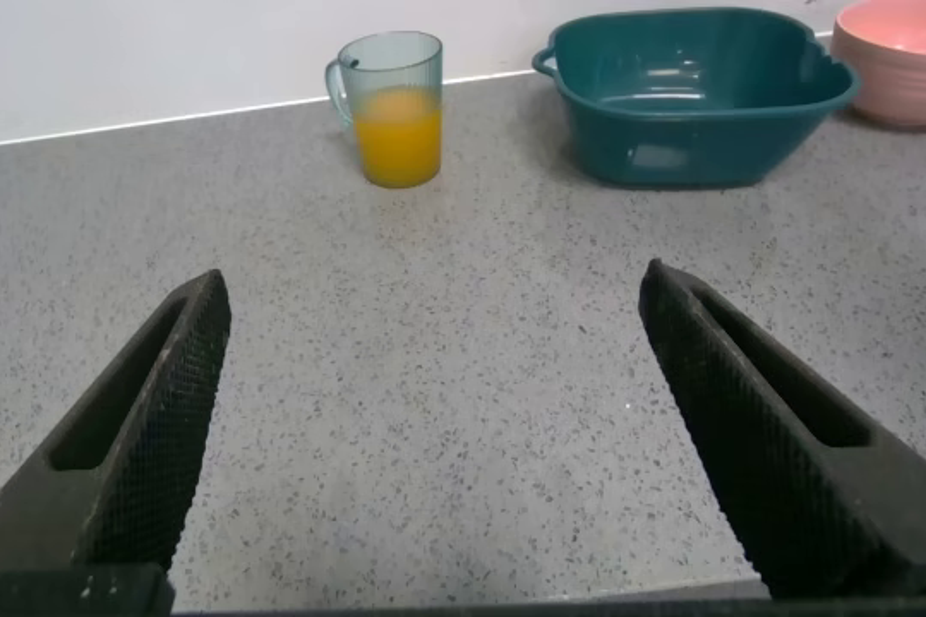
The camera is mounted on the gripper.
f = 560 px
Suppose the lens faces south horizontally: is the teal dish at (700,88) more to the east or west of the image centre? West
Would someone who claims the teal dish at (700,88) lies left of the image centre be mistaken? Yes
